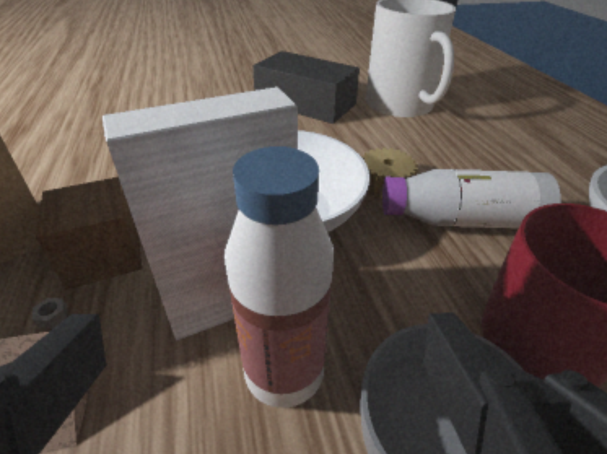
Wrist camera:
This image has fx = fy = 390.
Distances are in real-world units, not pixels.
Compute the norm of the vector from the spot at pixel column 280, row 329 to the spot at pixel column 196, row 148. Around 3.3 inches
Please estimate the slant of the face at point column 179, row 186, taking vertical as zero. Around 0°
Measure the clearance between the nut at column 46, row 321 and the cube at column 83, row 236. Around 0.5 inches
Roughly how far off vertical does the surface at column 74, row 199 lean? Around 90°
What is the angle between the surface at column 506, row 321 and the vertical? Around 2°
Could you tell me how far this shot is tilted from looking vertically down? Around 48°
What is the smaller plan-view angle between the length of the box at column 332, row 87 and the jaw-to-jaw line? Around 30°
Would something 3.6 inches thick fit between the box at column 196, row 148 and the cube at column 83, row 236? No
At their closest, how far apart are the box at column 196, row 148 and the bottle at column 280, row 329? Around 0.8 inches
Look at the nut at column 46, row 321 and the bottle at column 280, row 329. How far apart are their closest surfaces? Around 4.6 inches
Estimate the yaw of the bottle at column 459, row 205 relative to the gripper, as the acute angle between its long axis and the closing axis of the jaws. Around 2°
